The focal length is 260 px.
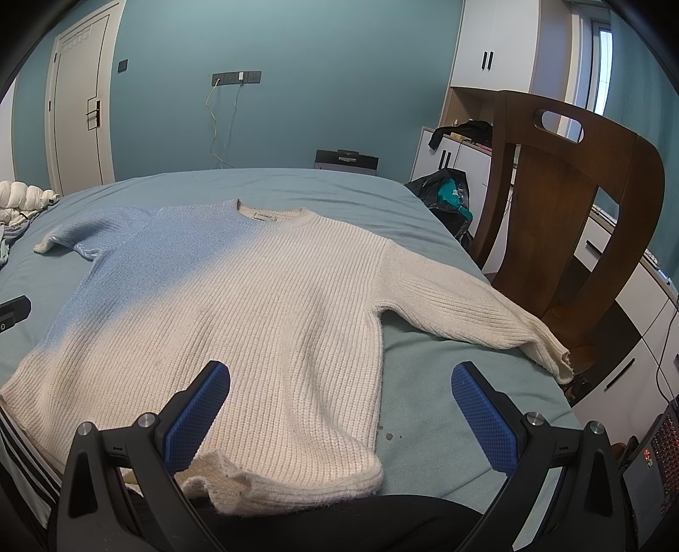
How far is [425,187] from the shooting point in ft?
3.968

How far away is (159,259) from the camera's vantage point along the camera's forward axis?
379 mm

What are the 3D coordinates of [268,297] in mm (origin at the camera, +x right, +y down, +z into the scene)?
(-100, 18, 355)

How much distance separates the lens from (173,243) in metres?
0.419

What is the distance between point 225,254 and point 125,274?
0.194m

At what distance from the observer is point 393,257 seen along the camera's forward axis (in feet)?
1.542

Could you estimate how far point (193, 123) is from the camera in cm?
132.9

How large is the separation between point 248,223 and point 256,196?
207 millimetres

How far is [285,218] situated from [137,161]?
1.826 meters

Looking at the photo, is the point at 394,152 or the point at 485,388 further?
the point at 394,152

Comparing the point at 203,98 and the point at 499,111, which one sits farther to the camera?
the point at 203,98

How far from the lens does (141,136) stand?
4.101 feet

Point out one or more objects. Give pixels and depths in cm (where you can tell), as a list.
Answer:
- dark bag [446, 200]
- brown wooden chair [585, 221]
- cream sleeve [474, 313]: 36.8 cm

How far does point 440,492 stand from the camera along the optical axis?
0.181m

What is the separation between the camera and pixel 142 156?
1.349 metres

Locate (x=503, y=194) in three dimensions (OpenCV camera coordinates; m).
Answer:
(0.359, -0.200, 0.464)

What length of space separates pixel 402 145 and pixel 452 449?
6.354 ft
